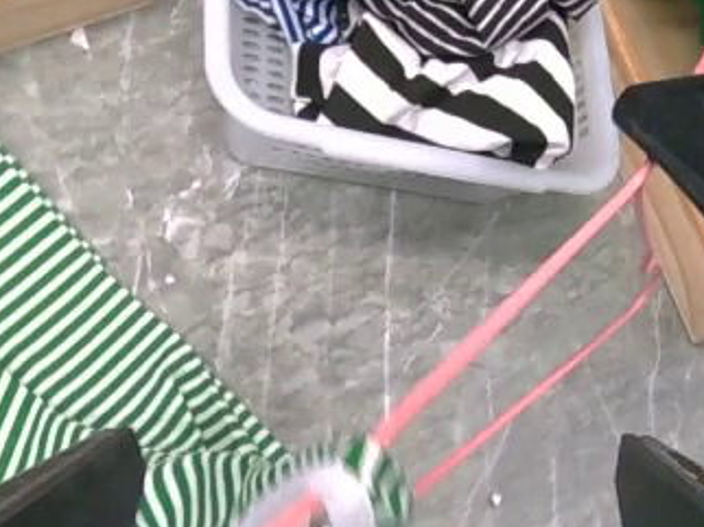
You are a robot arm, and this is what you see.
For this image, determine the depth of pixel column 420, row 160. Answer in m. 0.480
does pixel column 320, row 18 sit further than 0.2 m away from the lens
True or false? True.
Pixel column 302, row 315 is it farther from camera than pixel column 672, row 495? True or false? True.
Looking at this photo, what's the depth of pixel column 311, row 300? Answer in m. 0.540
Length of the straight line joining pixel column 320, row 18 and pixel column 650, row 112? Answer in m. 0.327
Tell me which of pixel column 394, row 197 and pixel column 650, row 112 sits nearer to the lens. pixel column 650, row 112
